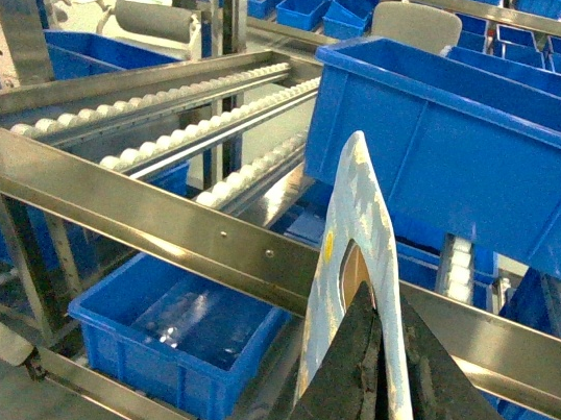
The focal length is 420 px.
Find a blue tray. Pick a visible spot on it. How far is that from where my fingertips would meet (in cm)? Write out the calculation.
Where the fingertips would meet: at (376, 291), depth ≈ 10.1 cm
Blue tray: at (128, 309), depth ≈ 94.5 cm
Forward = object depth − fingertip depth = 94.5 − 10.1 = 84.4 cm
Right of the fingertips ≈ -48.9 cm
Down from the fingertips ≈ 23.4 cm
Distance = √(forward² + right² + down²) = √(84.4² + (-48.9)² + 23.4²) = 100.3 cm
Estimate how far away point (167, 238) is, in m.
0.50
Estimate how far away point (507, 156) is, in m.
0.49
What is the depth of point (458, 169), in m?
0.52
